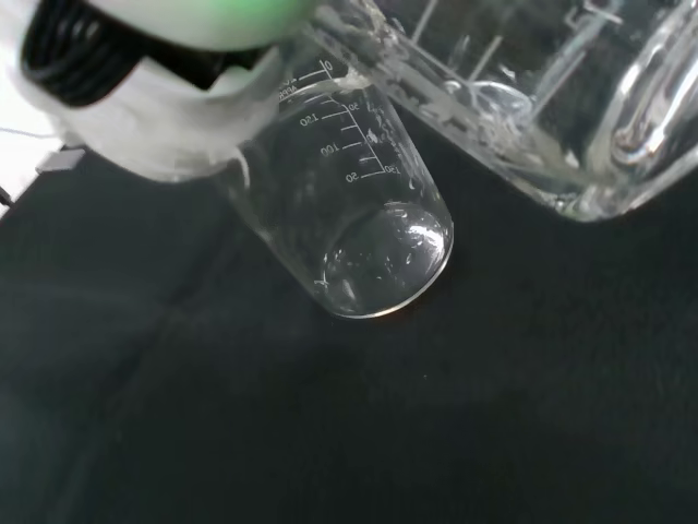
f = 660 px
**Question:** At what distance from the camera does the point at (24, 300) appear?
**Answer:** 0.382 metres

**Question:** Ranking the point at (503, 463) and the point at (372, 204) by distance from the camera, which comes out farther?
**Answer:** the point at (372, 204)

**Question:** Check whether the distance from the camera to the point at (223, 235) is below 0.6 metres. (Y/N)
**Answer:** Y

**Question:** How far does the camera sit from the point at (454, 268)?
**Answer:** 0.249 metres

